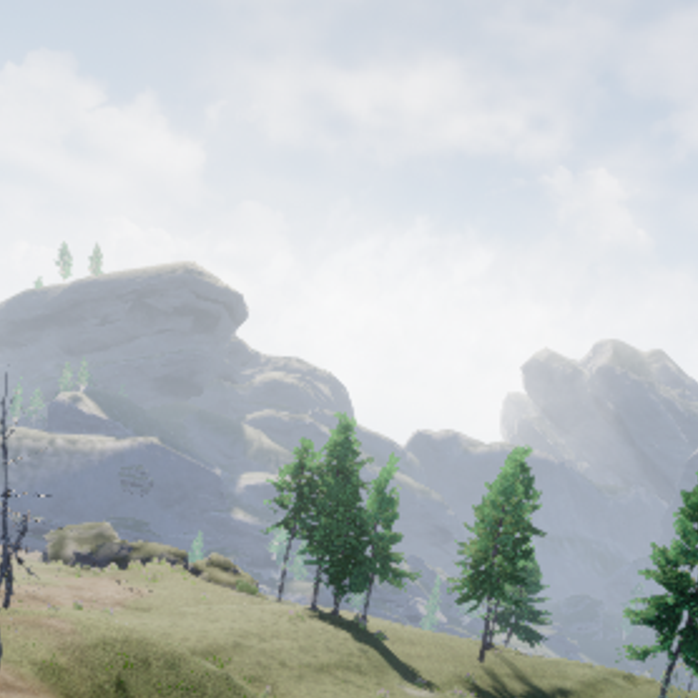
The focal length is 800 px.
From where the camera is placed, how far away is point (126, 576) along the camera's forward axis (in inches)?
2240

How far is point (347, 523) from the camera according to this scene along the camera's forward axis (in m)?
49.3

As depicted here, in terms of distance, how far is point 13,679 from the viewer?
21193 mm

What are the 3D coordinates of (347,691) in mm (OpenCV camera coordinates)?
(-42, 14527, 31807)

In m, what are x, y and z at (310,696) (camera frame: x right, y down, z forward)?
(-1.56, 14.06, 30.25)

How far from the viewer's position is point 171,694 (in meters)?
24.8

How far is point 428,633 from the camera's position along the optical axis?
53779 mm

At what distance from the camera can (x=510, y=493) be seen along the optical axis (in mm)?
48294

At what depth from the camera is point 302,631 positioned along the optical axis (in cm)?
3882

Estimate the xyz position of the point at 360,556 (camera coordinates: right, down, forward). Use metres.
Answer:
(0.66, 12.88, 47.60)

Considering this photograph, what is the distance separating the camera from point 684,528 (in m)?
31.6

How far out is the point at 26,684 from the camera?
21.2 meters
